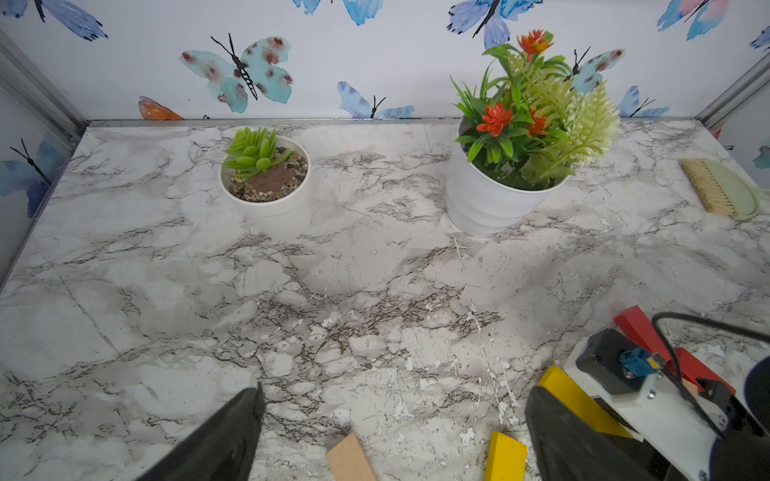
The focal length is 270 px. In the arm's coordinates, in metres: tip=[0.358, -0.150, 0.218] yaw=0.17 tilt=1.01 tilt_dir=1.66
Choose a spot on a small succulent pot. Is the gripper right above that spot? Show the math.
Small succulent pot: at (266, 183)
Going straight down, the gripper lands at: (363, 409)
Offset right in the picture ≈ -0.113 m
Offset up in the picture ≈ 0.191 m
Picture right, in the arm's axes = (cos(yaw), sin(yaw)) = (cos(0.17), sin(0.17)) = (0.986, 0.169)
Picture up, in the arm's axes = (-sin(yaw), cos(yaw)) = (-0.169, 0.986)
Move = offset right × picture right + offset up × picture up = -0.113 × (0.986, 0.169) + 0.191 × (-0.169, 0.986) = (-0.144, 0.169) m
Target = tip + move = (0.358, -0.150) + (-0.144, 0.169) = (0.214, 0.019) m
Length of the move = √((-0.144)² + 0.169²) = 0.222 m
Lined up (within 0.02 m)? 0.222 ≥ 0.02, so no
